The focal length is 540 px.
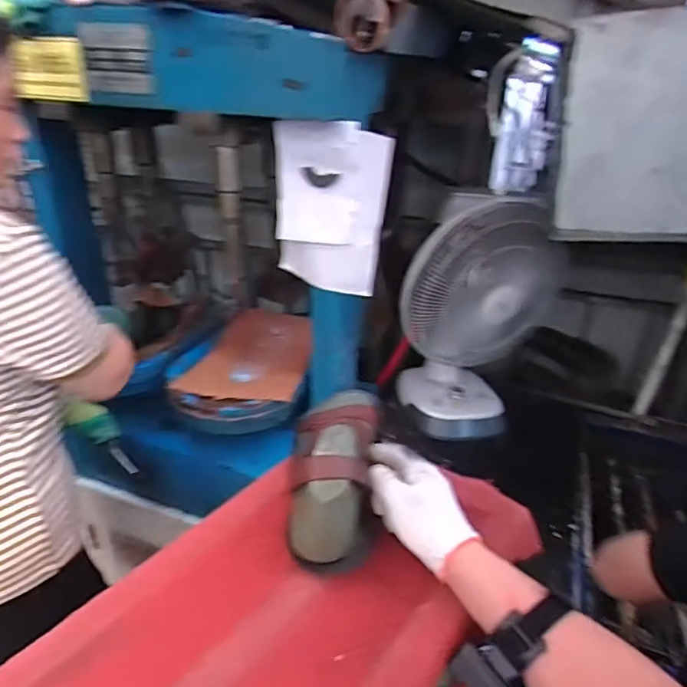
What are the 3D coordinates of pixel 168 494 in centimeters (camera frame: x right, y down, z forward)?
(-41.4, 35.6, 127.8)

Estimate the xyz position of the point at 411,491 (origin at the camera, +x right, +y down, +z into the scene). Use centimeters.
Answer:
(6.5, 14.2, 51.8)

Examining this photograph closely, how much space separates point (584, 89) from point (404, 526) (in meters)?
0.762

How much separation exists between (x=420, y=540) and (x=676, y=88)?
713mm

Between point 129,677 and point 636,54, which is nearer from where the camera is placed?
point 129,677

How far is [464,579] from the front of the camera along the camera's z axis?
18.93 inches

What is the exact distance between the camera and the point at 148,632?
1.479ft

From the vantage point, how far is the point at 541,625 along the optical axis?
0.435 meters

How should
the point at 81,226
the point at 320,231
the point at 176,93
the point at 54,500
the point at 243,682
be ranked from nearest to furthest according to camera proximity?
the point at 243,682, the point at 54,500, the point at 176,93, the point at 320,231, the point at 81,226

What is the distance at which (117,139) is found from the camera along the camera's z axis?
1.237 meters

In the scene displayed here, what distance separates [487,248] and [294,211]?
49.4 centimetres

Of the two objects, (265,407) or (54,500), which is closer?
(54,500)

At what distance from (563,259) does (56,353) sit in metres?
1.032

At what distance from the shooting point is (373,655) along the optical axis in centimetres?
45.7

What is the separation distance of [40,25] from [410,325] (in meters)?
0.921

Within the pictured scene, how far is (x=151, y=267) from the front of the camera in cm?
135.7

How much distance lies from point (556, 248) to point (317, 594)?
3.129 feet

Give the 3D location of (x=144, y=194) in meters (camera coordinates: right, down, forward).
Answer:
(-0.478, -0.358, 1.298)

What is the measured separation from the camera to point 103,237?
1.281m

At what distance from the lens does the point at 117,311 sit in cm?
119.8

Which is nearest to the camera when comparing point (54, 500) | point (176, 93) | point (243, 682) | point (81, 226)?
point (243, 682)

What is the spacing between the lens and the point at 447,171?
75.45 inches

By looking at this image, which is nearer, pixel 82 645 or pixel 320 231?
pixel 82 645
